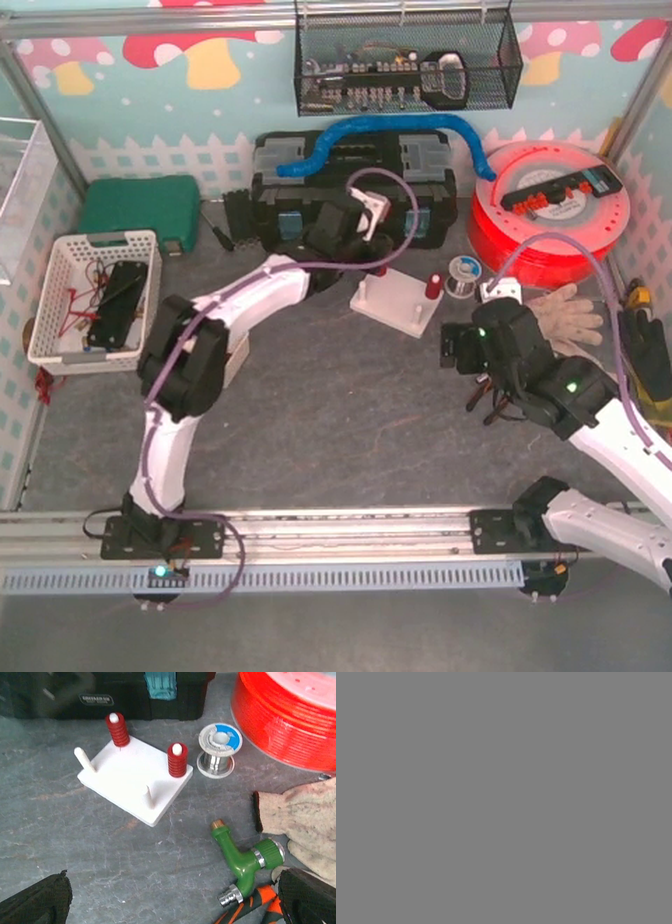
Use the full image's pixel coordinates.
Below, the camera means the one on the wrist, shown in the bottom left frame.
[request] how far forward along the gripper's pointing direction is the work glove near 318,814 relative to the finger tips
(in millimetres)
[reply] 224mm
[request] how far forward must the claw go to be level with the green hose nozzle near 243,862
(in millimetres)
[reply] 157mm
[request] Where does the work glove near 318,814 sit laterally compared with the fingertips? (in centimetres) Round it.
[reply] right by 22cm
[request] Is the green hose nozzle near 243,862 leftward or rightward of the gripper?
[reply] right
